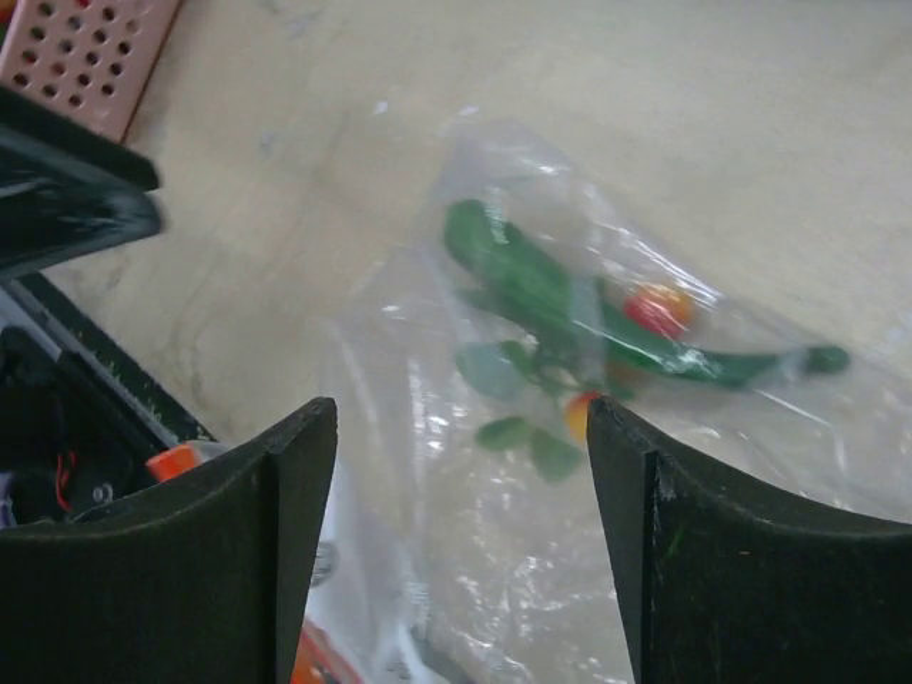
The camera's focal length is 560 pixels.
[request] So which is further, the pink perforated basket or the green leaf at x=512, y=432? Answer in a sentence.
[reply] The pink perforated basket is further away.
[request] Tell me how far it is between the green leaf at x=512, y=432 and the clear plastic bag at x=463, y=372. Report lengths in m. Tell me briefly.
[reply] Estimated: 0.038 m.
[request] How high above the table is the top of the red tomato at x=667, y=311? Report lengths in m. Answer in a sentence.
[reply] Its top is 0.017 m up.
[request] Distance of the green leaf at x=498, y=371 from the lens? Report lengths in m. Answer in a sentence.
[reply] I'd estimate 0.269 m.
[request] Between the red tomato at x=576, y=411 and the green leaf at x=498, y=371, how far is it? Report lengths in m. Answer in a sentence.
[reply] It comes to 0.042 m.
